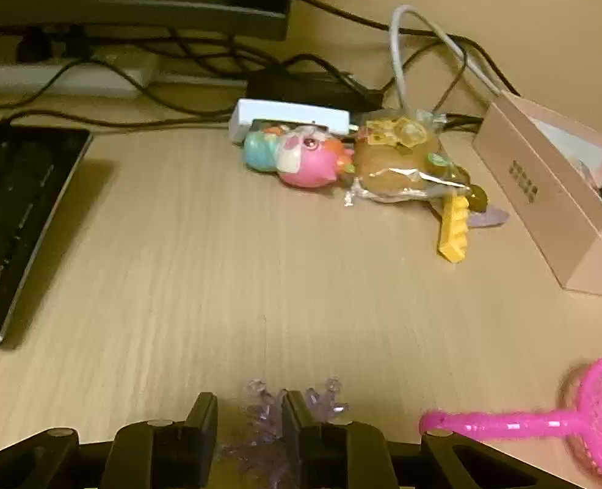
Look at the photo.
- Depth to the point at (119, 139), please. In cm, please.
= 30.5
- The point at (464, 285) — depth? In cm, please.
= 26.5
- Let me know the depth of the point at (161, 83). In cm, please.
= 38.2
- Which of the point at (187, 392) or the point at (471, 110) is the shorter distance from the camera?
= point at (187, 392)
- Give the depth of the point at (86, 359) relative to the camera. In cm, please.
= 17.2
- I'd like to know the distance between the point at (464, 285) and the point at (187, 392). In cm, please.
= 17.4
